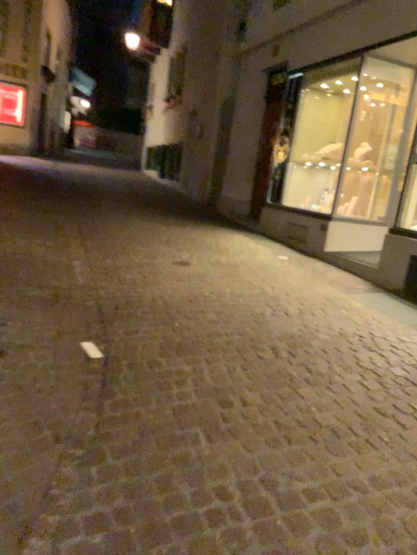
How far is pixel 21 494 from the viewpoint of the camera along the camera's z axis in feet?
5.29

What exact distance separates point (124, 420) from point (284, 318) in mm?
1655

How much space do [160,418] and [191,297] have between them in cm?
161

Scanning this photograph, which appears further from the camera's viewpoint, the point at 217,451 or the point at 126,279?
the point at 126,279

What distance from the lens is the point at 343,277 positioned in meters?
4.78

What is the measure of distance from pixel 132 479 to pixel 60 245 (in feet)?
10.7

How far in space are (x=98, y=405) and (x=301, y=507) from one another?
1.00m

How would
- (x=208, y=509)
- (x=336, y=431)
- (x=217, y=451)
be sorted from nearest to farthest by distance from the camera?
(x=208, y=509) → (x=217, y=451) → (x=336, y=431)

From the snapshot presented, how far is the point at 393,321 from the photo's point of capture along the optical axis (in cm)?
362

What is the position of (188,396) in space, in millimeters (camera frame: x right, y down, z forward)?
(-92, 616, 2289)

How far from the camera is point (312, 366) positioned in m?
2.69

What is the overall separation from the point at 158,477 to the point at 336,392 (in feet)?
3.61

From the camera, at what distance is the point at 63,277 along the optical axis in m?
3.69

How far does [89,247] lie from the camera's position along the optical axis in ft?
15.4

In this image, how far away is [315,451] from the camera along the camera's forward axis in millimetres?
1951

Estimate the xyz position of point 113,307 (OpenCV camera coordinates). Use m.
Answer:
(-0.66, 0.25, 3.25)

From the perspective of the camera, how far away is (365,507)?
1661 millimetres

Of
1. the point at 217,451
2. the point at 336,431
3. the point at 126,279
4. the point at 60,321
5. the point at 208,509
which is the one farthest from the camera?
the point at 126,279

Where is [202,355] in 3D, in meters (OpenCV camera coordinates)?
(-0.03, 0.49, 2.71)

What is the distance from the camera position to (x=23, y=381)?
222 centimetres

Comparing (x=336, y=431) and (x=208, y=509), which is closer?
(x=208, y=509)

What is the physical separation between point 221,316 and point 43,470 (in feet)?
5.85

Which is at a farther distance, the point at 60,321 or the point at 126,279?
the point at 126,279
